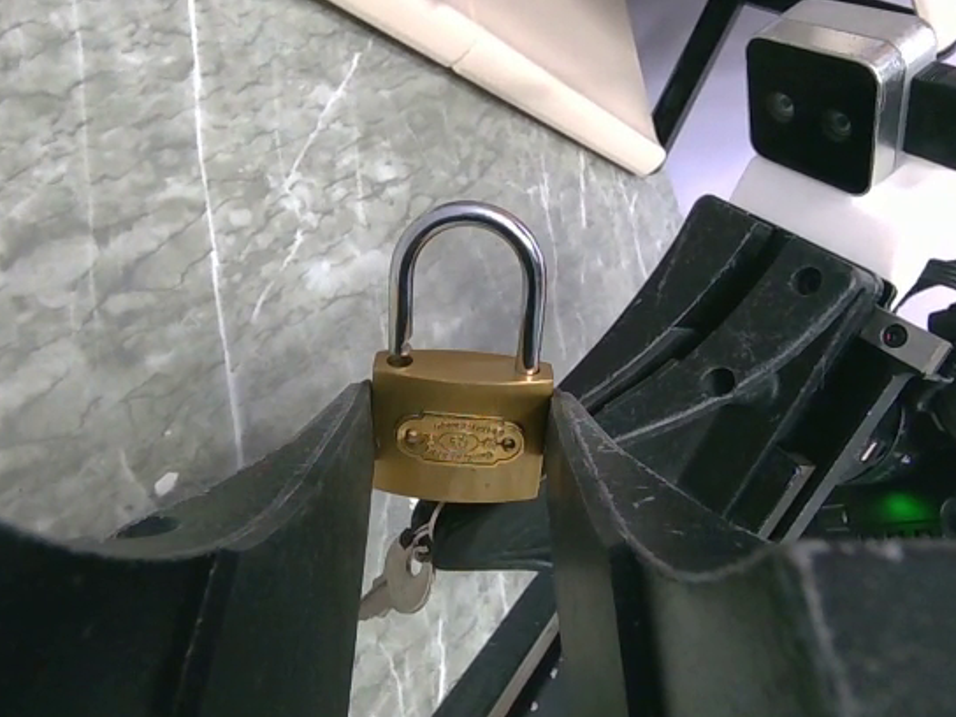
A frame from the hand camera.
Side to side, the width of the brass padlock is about 3.3 cm.
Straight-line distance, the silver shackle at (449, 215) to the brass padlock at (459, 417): 4.1 cm.
